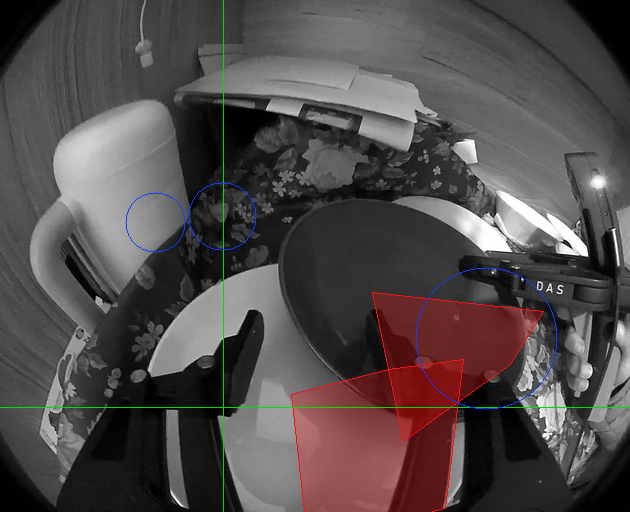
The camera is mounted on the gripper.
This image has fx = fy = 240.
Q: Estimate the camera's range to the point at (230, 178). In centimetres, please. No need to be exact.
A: 22 cm
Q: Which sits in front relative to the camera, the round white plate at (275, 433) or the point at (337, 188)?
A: the round white plate at (275, 433)
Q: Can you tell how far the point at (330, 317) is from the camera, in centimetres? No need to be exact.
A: 13 cm
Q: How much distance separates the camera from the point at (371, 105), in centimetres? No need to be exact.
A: 14 cm
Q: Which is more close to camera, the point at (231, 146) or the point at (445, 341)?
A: the point at (445, 341)
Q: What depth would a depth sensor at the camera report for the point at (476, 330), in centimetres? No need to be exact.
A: 14 cm
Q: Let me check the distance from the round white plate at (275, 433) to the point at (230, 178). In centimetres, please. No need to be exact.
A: 22 cm
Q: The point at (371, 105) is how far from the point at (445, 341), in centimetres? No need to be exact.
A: 17 cm
